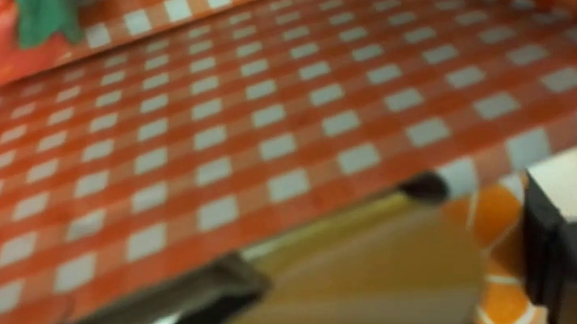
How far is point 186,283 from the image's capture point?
0.258 feet

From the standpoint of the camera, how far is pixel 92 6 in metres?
0.158

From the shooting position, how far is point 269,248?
7.8 cm

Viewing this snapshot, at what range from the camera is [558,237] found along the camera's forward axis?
13.7cm

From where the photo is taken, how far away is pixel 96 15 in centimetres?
15.9

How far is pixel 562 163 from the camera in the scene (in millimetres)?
178

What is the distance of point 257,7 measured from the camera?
0.156 metres
